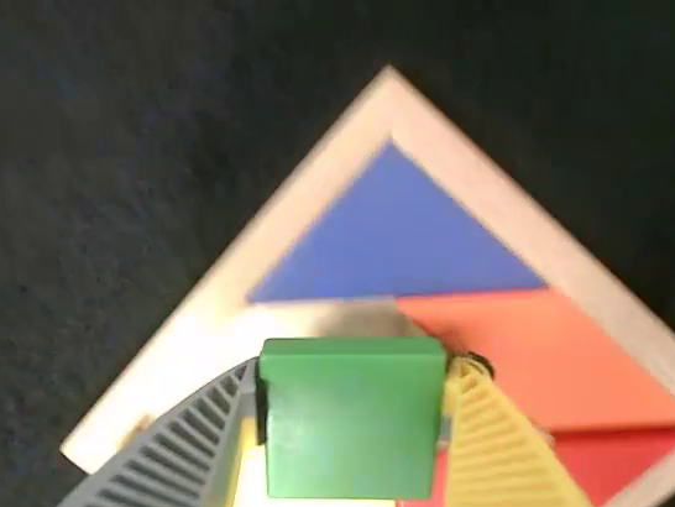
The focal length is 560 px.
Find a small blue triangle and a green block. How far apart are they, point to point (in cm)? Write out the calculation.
Small blue triangle: pixel (394, 238), depth ≈ 12.1 cm
Green block: pixel (354, 402), depth ≈ 11.4 cm
Offset across the image ≈ 3.5 cm
Depth offset = 12.1 − 11.4 = 0.7 cm
Straight-line distance = √(offset across the image² + depth offset²) = √(3.5² + 0.7²) = 3.6 cm
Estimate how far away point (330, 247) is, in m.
0.123
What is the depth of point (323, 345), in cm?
11.4
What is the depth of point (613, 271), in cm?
12.3
